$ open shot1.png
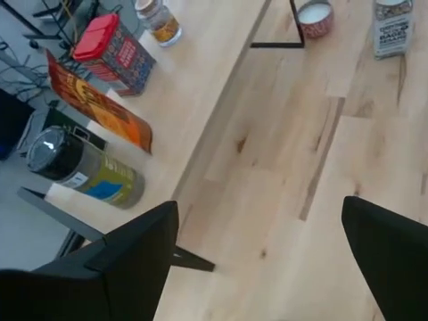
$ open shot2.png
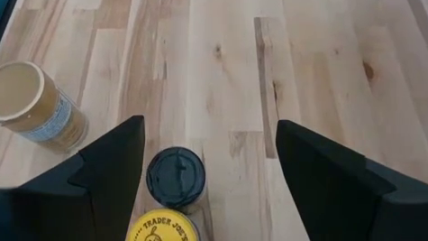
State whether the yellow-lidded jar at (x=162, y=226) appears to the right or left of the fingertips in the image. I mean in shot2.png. left
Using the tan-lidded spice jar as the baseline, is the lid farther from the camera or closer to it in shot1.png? closer
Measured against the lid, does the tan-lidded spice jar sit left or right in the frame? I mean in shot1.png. right
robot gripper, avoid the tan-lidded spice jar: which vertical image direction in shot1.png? down
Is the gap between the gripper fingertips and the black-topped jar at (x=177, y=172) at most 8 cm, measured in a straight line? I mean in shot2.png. nope
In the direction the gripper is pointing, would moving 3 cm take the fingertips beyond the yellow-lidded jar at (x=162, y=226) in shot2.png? nope
